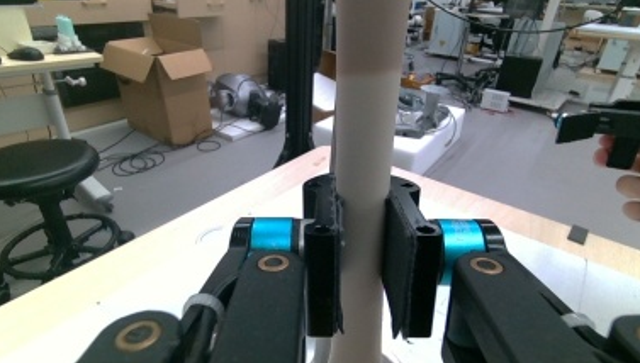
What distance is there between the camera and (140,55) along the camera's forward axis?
1963mm

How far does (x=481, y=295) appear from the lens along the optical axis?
60mm

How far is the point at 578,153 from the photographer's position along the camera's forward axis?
242.6 cm

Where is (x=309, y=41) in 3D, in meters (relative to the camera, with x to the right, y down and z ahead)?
(-0.037, -0.509, 1.352)

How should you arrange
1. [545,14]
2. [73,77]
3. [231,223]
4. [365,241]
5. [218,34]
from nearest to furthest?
[365,241]
[231,223]
[73,77]
[218,34]
[545,14]

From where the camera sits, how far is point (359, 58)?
3.02 inches

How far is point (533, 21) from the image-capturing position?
338.8cm

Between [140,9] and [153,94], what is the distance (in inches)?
29.01

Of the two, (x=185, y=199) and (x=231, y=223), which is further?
(x=185, y=199)

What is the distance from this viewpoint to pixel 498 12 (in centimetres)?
347.3

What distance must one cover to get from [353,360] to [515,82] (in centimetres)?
362.4

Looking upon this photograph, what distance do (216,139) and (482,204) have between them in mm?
1976

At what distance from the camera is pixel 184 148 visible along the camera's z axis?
218.6 cm

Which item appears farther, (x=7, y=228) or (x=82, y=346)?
(x=7, y=228)

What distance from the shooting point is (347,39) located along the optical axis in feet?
0.253

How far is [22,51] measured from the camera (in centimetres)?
120.9

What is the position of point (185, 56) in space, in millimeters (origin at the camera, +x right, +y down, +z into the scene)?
(-724, -673, 2005)

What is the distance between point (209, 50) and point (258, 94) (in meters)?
0.616

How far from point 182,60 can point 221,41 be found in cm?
92.8

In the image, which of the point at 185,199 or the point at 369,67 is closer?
the point at 369,67

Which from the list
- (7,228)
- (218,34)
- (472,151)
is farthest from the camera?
(218,34)

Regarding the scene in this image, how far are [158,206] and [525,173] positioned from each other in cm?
197.4

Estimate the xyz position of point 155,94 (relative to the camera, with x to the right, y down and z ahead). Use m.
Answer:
(-0.918, -0.487, 2.066)
